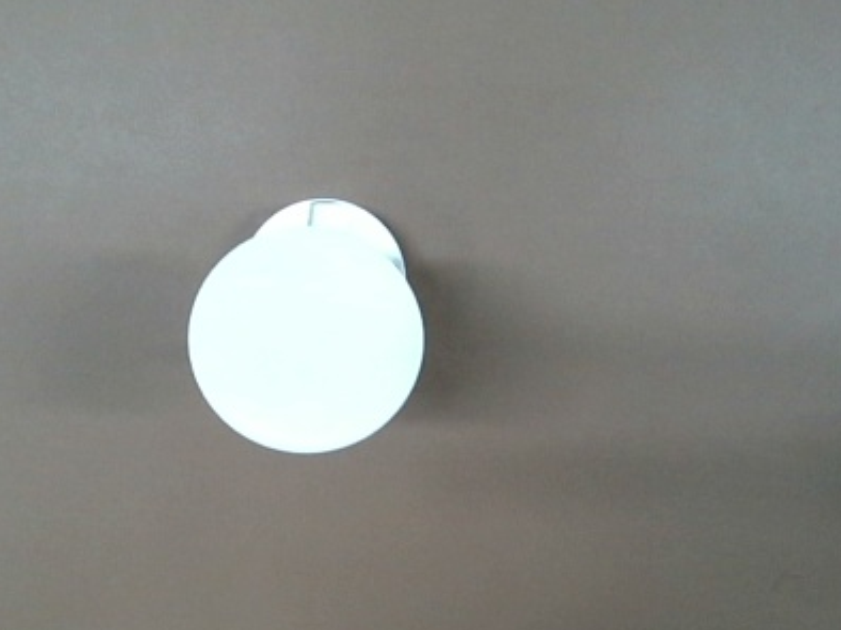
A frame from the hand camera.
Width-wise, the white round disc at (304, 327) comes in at 0.115 m.
